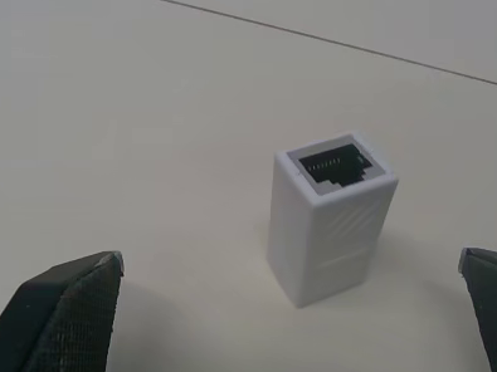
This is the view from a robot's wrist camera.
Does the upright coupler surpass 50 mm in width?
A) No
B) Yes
A
